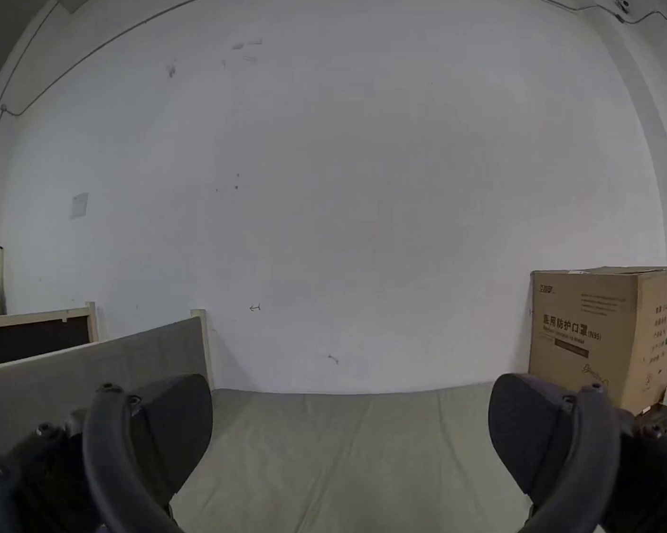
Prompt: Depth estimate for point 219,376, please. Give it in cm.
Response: About 115.8 centimeters

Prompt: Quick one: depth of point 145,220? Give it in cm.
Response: About 119.2 centimeters

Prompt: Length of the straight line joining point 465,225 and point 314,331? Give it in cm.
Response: About 78.7 centimeters

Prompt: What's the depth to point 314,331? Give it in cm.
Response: About 111.8 centimeters

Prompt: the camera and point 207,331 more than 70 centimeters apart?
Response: Yes

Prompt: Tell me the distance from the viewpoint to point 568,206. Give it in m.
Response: About 0.978 meters

